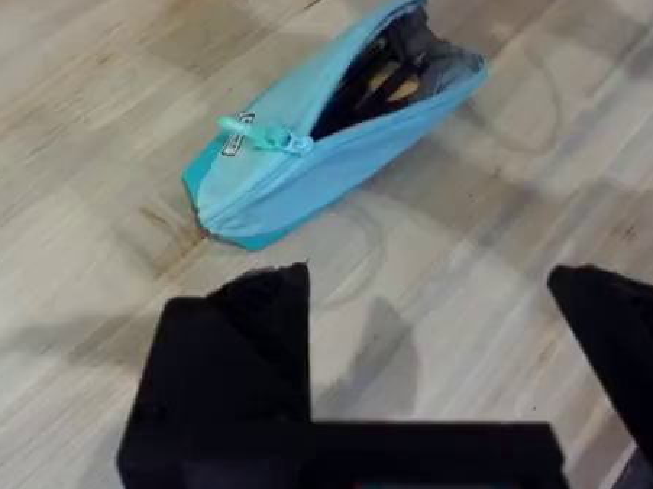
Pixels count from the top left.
**Question:** Teleop here, how wide is the bag seen at x=362, y=100 so I can set the jaws? (Unit: cm)
**Answer:** 9.1

**Question:** How far into the scene is the bag seen at x=362, y=100, counting from the camera? (Unit: cm)
**Answer:** 39.8

